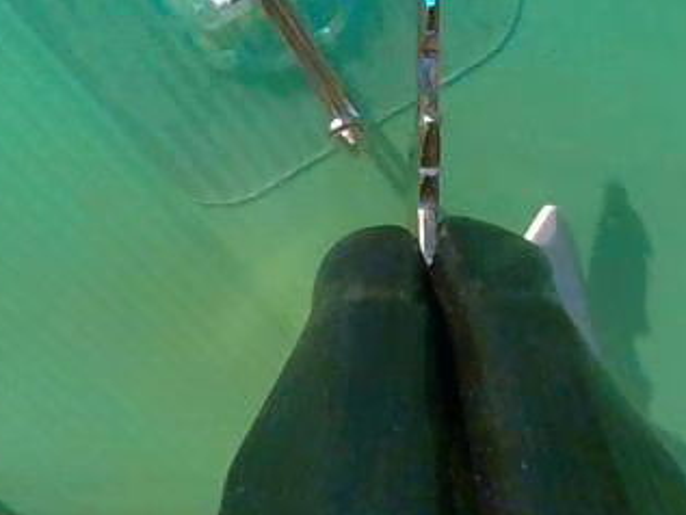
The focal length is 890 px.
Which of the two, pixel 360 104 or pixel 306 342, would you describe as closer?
pixel 306 342

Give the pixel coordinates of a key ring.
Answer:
(423, 37)

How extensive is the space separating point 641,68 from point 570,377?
68mm

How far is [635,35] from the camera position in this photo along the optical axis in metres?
0.119

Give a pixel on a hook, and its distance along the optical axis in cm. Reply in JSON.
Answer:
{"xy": [306, 57], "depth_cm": 11.3}

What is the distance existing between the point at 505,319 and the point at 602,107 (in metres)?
0.059

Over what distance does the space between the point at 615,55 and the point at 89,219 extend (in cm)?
7.7

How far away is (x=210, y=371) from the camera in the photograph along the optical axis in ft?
0.470

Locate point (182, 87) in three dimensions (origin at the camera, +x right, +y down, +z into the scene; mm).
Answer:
(-21, -22, 113)

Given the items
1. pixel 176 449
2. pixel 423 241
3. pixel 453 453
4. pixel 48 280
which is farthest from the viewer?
pixel 176 449

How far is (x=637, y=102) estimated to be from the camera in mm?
125

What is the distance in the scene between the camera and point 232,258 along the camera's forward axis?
5.16 inches

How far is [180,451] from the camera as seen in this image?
6.02 inches

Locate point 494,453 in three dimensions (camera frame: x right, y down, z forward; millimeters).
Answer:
(11, 14, 66)

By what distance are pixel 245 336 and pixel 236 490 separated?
0.072 meters

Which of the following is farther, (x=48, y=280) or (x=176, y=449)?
(x=176, y=449)

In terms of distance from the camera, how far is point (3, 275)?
0.410ft

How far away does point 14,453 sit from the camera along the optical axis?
0.145 metres

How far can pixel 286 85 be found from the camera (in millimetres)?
116
